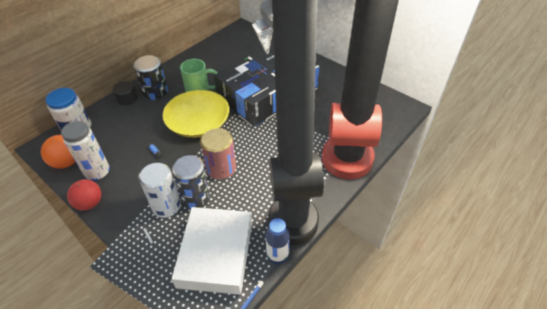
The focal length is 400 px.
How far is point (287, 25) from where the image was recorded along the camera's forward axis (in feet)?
1.84

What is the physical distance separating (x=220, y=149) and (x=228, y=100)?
270 mm

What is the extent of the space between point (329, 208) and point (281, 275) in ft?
0.64

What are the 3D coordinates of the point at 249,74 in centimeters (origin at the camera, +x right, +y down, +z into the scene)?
(-6.6, -22.4, 110.8)

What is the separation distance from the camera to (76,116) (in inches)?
40.45

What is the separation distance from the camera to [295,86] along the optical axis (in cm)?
61.5

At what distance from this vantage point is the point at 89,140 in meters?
0.89

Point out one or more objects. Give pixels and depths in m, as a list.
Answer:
- box [213,251]: 0.795 m
- can [160,189]: 0.820 m
- bottle [277,242]: 0.757 m
- jar [66,107]: 0.999 m

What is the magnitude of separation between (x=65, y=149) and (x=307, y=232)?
610 mm

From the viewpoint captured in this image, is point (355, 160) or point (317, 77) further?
point (317, 77)

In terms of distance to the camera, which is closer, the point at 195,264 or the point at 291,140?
the point at 291,140

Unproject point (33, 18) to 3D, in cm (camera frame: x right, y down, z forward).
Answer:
(-55.7, -31.6, 92.4)

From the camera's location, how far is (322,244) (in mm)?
1785

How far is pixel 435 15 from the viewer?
3.193 ft

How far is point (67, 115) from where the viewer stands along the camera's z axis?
1.01 m

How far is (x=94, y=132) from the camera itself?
1.08 m

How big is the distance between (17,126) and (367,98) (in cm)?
87.7

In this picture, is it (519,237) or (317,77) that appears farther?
(519,237)
